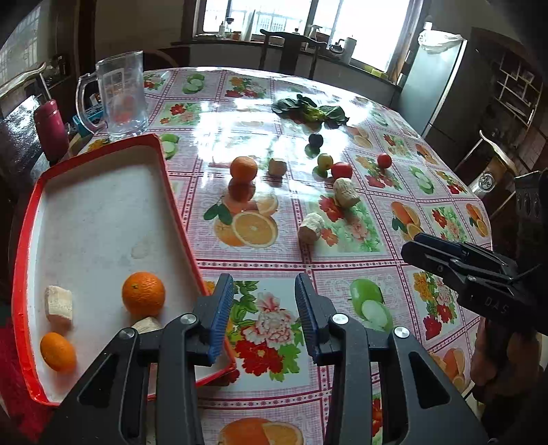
**How far is the counter seen at column 342, row 264 from where the picture was taken in millimeters?**
It's 209 mm away.

**i need the depth for point column 311, row 114
Answer in millimeters.**
The depth is 387 mm.

**What distance is point column 300, row 344 from the camera at in millimeters?**
Point column 300, row 344 sits about 152 mm away.

**Which is more close to camera, point column 391, row 203 or point column 260, row 210?**
It looks like point column 260, row 210 is nearer.

**What is the depth value of point column 130, row 119 in millimeters?**
266 mm.

